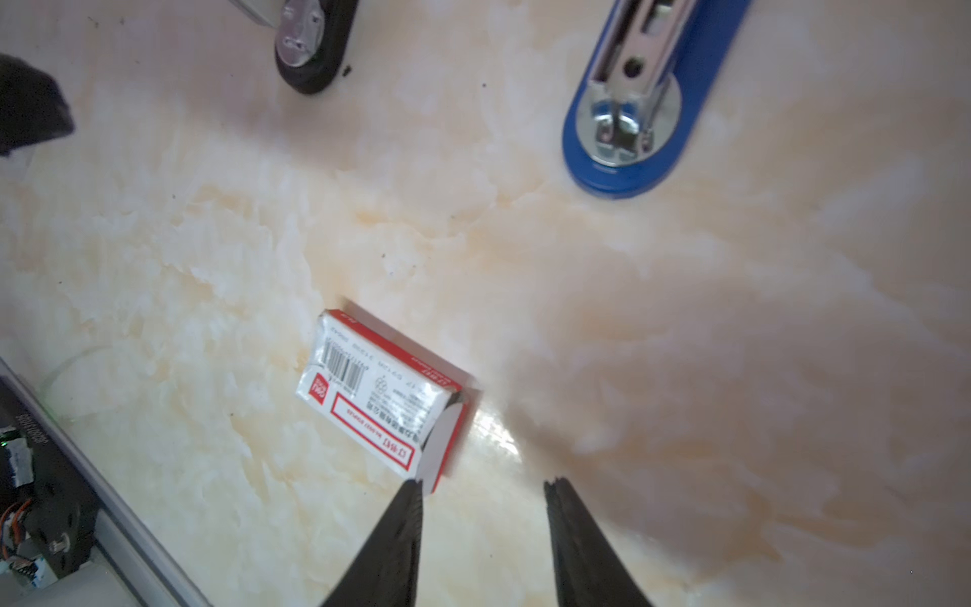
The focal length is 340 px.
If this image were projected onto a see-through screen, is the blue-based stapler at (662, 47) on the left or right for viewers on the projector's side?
right
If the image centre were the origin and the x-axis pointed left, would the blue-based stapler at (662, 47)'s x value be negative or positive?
negative
